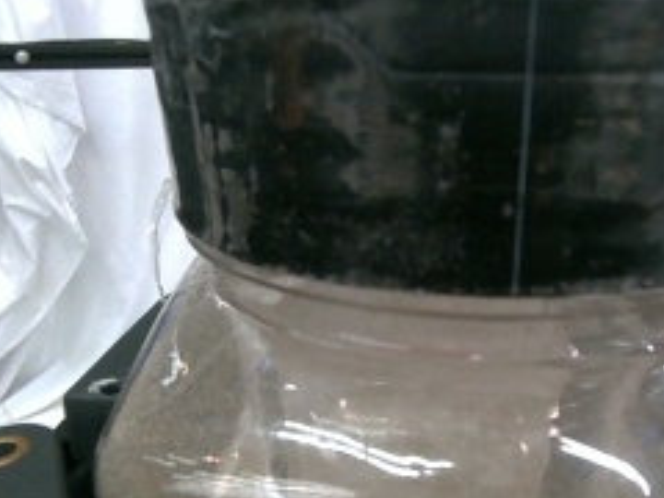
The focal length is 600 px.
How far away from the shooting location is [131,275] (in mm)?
1844

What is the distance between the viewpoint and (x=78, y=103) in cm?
167.3

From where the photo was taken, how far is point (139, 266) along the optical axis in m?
1.85

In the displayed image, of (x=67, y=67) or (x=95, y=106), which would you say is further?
(x=95, y=106)

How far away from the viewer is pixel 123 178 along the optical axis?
1.78m

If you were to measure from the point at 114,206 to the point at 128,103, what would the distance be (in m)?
0.29

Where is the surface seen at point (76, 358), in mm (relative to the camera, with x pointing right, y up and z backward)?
(-746, -324, -1819)

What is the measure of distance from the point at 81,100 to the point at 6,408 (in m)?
0.87

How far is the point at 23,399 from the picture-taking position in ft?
5.71

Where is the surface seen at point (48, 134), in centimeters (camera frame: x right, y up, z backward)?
(-71.6, 29.0, -161.5)

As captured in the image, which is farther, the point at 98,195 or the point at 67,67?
the point at 98,195

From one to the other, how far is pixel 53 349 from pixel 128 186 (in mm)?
516

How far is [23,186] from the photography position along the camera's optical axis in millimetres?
1596

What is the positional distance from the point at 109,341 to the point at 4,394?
300 millimetres

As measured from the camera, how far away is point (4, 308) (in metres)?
1.64

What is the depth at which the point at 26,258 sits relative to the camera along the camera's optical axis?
163.3 cm
